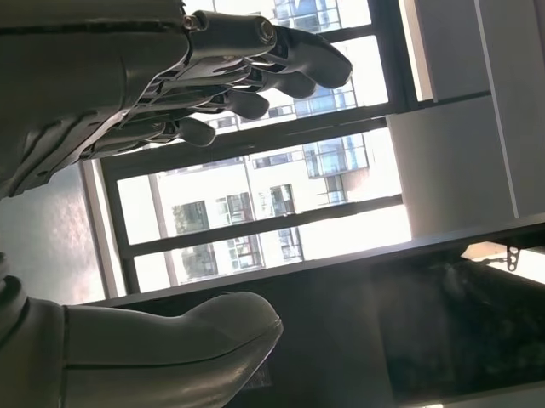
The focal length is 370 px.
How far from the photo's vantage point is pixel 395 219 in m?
2.151

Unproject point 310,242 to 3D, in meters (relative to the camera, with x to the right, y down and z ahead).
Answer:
(0.215, 0.225, 2.157)

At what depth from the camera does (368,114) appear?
2108 mm

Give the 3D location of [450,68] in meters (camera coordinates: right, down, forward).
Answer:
(0.943, -0.722, 2.024)

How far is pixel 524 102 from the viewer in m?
1.949

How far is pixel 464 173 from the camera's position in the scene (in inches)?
78.36

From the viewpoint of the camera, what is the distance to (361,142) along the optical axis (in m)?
2.186

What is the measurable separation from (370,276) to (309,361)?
0.089 metres

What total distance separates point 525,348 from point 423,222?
172.9 cm

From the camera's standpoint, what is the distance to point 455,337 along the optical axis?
32.1 centimetres

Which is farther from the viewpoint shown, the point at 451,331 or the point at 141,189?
the point at 141,189

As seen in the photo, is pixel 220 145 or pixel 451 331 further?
pixel 220 145

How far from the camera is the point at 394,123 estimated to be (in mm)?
2026

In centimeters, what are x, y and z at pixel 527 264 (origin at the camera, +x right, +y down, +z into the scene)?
(21.8, 5.3, 33.1)

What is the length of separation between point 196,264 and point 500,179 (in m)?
1.707

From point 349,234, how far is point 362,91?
81.9 centimetres

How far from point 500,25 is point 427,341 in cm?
218.1

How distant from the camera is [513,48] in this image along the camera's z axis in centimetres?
195.2

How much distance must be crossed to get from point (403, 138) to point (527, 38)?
2.526 feet

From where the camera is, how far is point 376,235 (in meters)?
2.150
